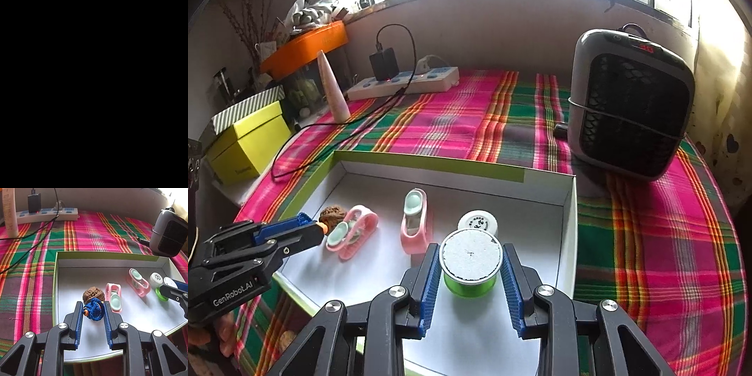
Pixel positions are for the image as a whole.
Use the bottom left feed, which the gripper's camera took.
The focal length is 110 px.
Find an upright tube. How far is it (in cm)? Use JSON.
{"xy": [9, 210], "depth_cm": 17.0}
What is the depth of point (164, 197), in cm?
43.5
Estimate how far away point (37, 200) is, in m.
0.261
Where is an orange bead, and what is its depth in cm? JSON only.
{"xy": [86, 313], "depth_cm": 11.6}
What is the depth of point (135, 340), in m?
0.061
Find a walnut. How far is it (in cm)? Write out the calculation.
Position in the image: (92, 294)
Edges: (82, 296), (103, 292)
Size in pixels = sqrt((103 - 82)^2 + (296 - 292)^2) = 21 px
True size ≈ 2.7 cm
Depth = focal length * true size / size in pixels = 110 * 2.7 / 21 = 14.1 cm
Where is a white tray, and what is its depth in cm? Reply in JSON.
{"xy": [107, 254], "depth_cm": 17.8}
